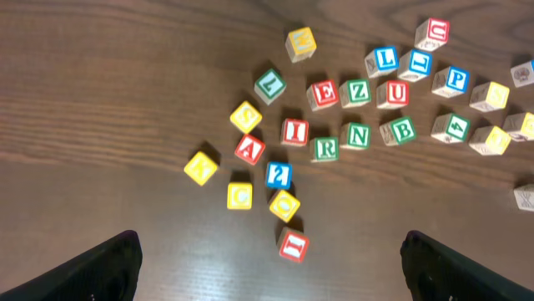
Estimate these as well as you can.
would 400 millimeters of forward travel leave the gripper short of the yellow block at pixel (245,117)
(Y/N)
N
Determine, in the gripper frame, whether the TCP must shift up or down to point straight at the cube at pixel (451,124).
In the tool frame, the vertical direction toward the cube at pixel (451,124) is down.
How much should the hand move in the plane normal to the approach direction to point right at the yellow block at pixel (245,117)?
You'd move 29 millimeters to the left and 40 millimeters down.
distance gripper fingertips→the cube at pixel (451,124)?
I estimate 371 millimeters.
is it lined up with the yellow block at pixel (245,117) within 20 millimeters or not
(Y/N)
N
